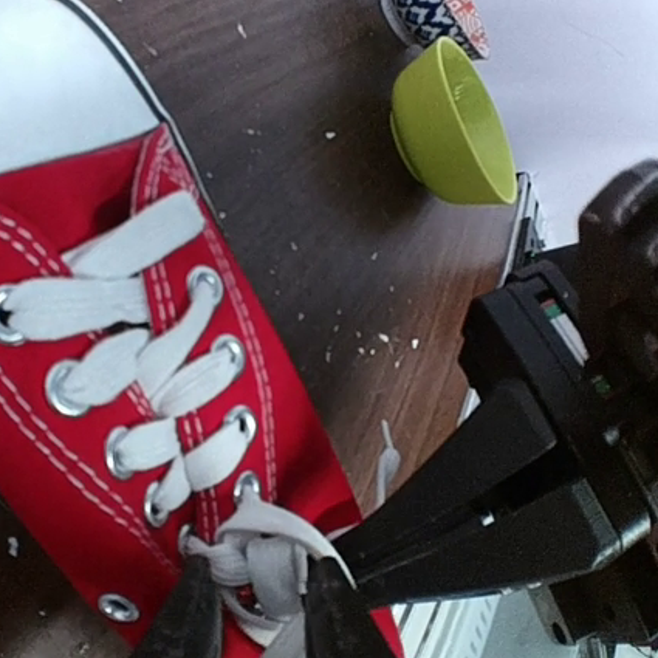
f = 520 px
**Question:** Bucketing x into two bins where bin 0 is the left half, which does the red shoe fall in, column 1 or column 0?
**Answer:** column 0

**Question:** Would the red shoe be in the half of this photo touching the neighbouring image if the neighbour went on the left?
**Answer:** yes

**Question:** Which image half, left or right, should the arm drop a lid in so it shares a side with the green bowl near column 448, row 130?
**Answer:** right

